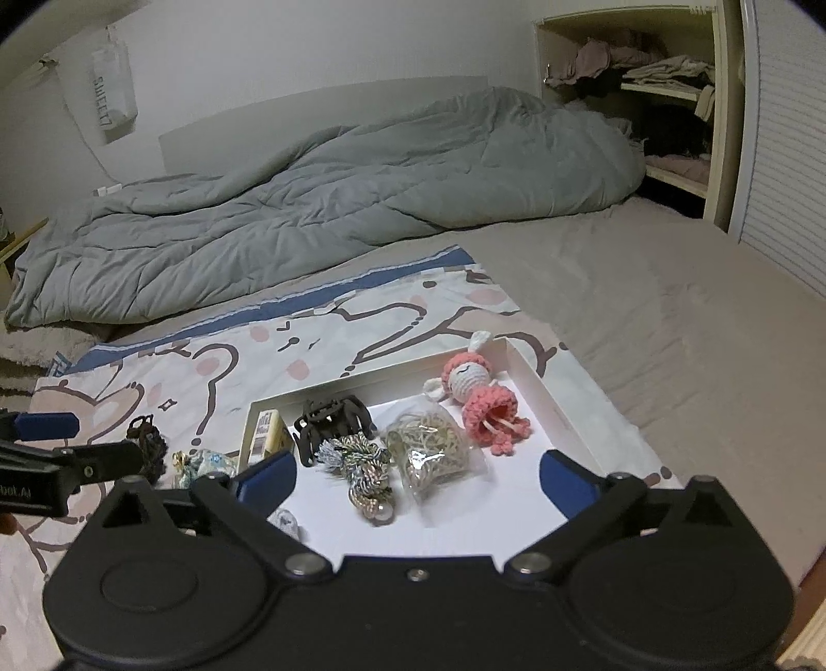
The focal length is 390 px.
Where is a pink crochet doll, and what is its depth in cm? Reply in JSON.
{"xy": [489, 413], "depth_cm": 37.0}
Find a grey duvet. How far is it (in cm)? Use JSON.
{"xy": [170, 245], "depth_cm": 73.9}
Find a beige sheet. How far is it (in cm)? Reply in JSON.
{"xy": [703, 343], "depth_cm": 46.7}
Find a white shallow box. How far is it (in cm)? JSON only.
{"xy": [494, 513], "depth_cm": 32.1}
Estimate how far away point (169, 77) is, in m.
0.782
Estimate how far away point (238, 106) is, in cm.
93.8
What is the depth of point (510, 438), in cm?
36.9
